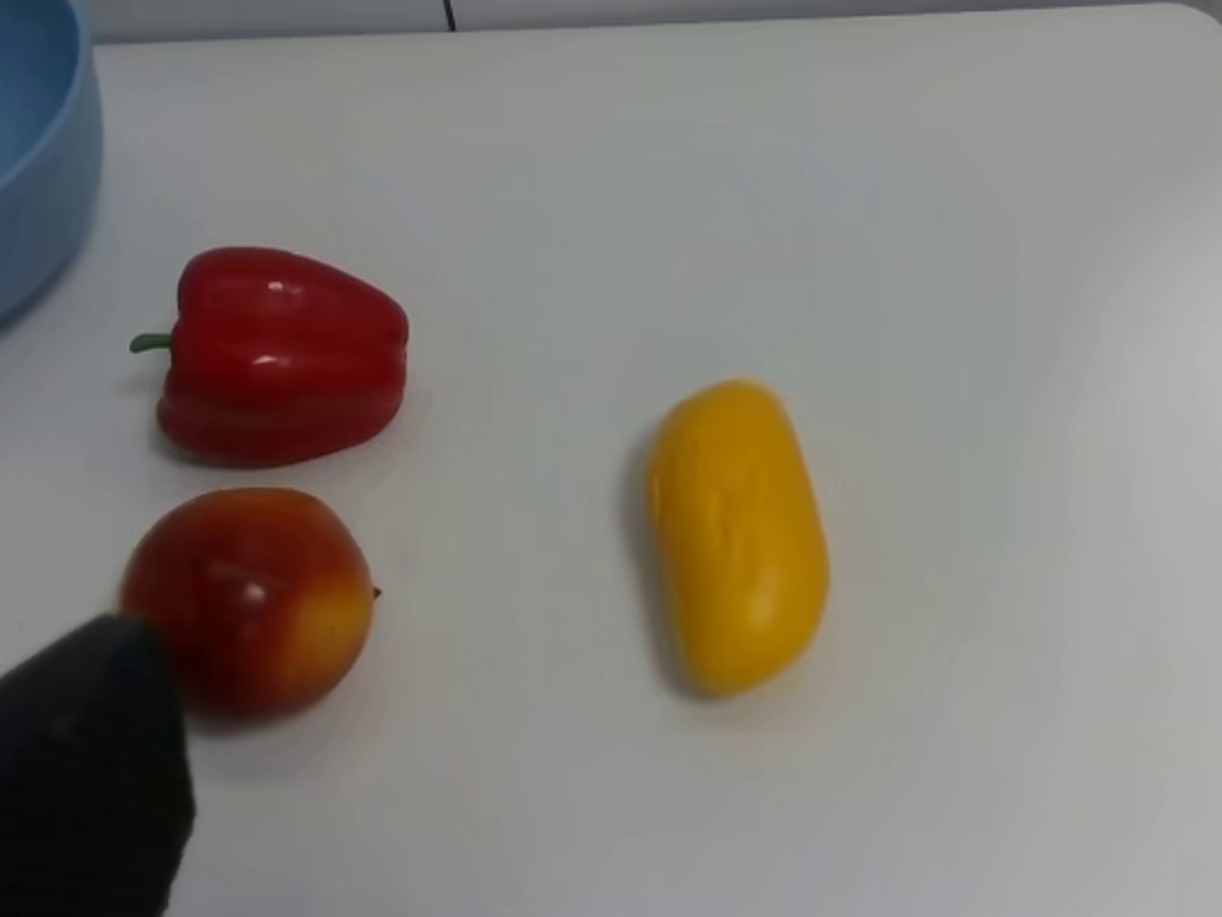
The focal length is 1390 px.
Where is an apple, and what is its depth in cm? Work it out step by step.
Location: (246, 601)
Edge pixels: (187, 503), (324, 695)
Size in pixels = √((324 - 187)² + (695 - 503)²) = 236 px
Actual size ≈ 7.6 cm
Depth = focal length × actual size / size in pixels = 1390 × 7.6 / 236 = 44.8 cm
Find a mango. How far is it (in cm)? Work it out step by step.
Location: (735, 537)
Edge pixels: (706, 388), (766, 682)
Size in pixels = √((766 - 706)² + (682 - 388)²) = 300 px
Actual size ≈ 11.1 cm
Depth = focal length × actual size / size in pixels = 1390 × 11.1 / 300 = 51.4 cm
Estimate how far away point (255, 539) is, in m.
0.444
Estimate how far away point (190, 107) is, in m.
0.673
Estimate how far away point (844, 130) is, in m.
0.661
